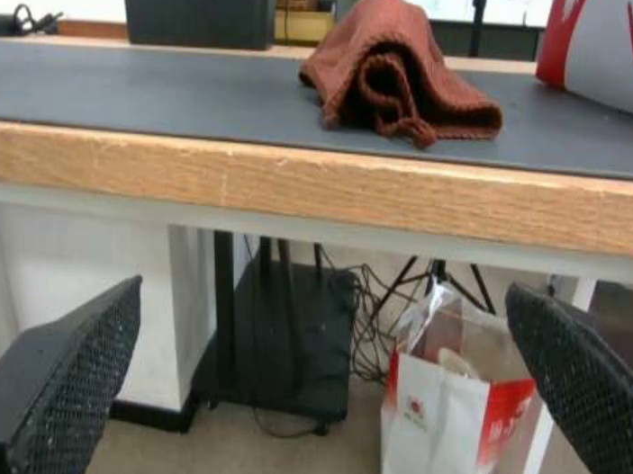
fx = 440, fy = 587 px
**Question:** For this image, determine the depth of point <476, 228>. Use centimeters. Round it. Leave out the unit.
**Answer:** 20

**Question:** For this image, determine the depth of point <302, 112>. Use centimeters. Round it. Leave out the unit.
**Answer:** 28

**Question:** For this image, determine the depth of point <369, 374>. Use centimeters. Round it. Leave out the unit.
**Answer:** 133

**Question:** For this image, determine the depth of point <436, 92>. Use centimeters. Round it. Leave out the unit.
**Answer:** 23

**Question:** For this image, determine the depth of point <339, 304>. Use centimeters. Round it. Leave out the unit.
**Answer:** 146

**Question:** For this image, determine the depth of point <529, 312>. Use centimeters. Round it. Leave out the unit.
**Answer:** 11

